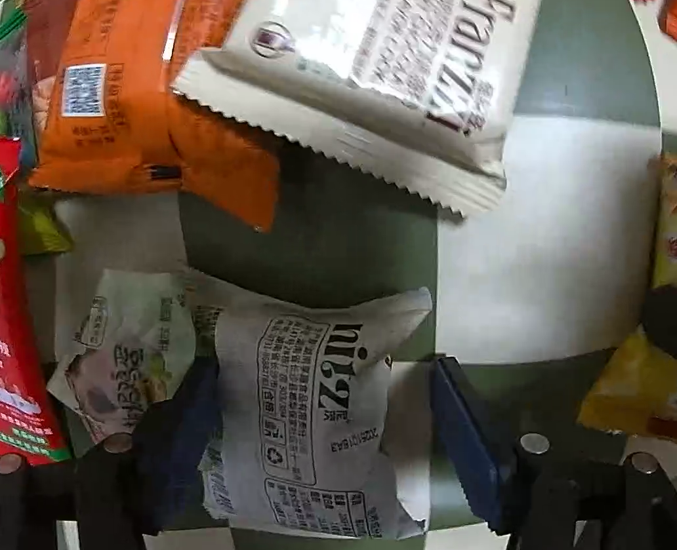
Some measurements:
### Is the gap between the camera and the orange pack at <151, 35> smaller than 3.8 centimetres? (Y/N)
N.

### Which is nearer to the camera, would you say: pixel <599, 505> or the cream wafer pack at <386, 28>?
Pixel <599, 505>.

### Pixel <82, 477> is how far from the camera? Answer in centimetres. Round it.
Approximately 6 centimetres.

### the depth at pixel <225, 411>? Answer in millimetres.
Approximately 108 millimetres.

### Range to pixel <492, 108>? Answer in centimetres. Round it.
Approximately 8 centimetres.

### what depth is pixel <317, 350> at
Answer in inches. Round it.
Approximately 4 inches.

